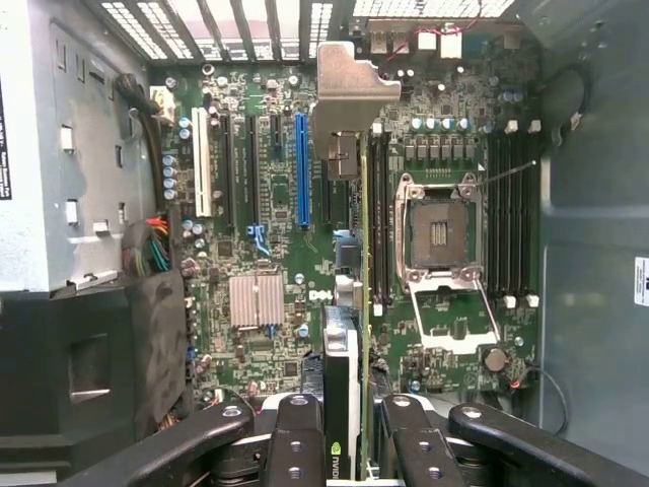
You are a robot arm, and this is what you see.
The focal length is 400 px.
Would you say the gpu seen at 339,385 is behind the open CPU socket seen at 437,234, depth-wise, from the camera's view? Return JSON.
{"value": false}
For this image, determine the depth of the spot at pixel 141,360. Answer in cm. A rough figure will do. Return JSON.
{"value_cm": 23}
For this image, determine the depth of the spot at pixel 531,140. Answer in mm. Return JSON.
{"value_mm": 339}
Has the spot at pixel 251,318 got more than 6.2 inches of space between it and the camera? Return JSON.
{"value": true}
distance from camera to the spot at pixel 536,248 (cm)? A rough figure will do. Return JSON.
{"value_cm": 35}
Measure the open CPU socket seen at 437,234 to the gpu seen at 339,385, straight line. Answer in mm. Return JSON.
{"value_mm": 244}
